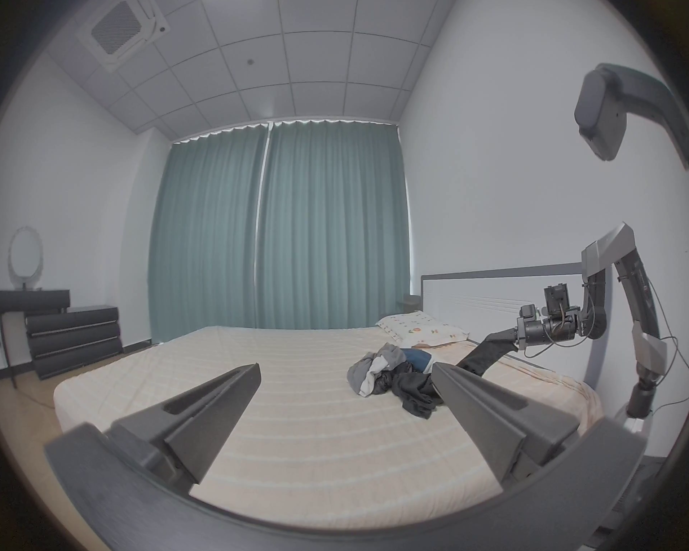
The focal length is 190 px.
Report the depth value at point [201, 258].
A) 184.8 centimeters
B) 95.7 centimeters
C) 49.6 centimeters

A

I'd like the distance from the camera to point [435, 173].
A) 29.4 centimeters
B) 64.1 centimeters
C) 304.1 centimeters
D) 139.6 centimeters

D

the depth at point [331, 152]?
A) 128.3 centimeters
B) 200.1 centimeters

B

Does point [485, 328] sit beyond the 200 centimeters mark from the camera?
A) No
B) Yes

A

